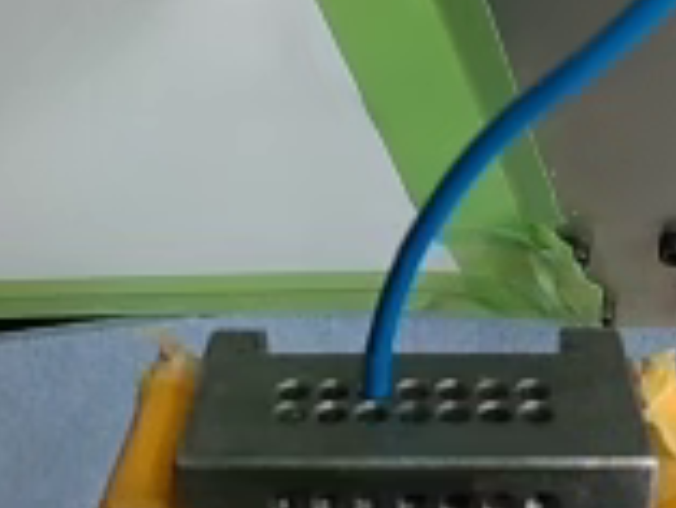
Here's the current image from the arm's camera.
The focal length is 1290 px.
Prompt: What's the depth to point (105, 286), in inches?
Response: Approximately 19.0 inches.

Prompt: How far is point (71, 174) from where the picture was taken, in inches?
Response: Approximately 16.8 inches.

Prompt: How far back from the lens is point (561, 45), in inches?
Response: Approximately 12.6 inches.

